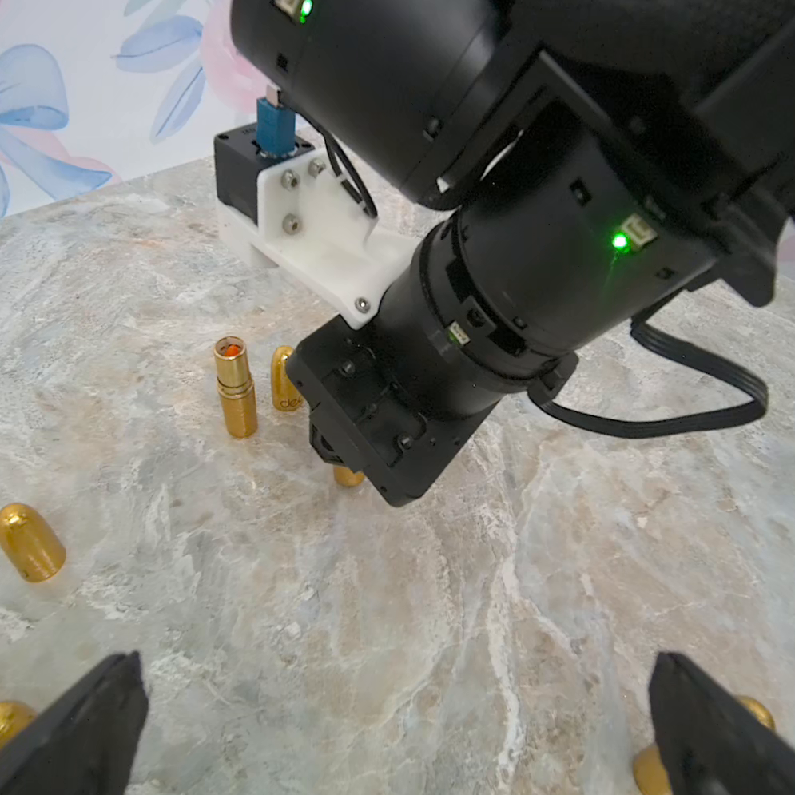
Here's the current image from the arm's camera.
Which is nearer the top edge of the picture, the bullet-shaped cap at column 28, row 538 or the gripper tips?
the bullet-shaped cap at column 28, row 538
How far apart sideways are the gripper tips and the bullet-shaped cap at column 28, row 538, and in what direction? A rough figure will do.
16 centimeters to the left
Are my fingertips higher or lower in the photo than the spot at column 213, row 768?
higher
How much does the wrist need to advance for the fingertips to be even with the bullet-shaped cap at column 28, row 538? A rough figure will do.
12 centimeters
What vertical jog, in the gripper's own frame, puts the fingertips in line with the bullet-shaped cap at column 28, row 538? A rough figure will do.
8 centimeters down
